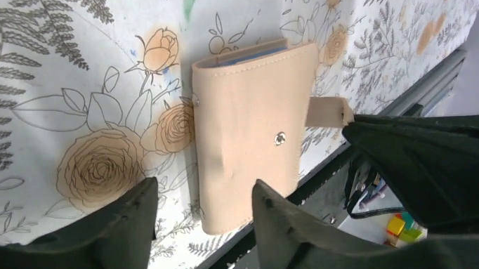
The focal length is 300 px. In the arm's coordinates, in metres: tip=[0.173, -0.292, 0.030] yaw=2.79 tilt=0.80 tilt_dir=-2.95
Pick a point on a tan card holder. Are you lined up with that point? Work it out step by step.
Tan card holder: pixel (254, 102)
Going straight down, the gripper lands at: (178, 168)
Gap right in the picture: about 0.019 m
Gap up in the picture: about 0.040 m
Picture right, in the arm's axes = (cos(yaw), sin(yaw)) = (cos(2.79), sin(2.79)) = (-0.939, 0.344)
Picture up, in the arm's axes = (-sin(yaw), cos(yaw)) = (-0.344, -0.939)
Move = gap right * picture right + gap up * picture up = 0.019 * (-0.939, 0.344) + 0.040 * (-0.344, -0.939) = (-0.032, -0.031) m
Target = tip + move = (0.173, -0.292) + (-0.032, -0.031) = (0.141, -0.323) m
Length of the move = sqrt((-0.032)^2 + (-0.031)^2) = 0.045 m
Lined up (within 0.02 m)? 0.045 >= 0.02, so no
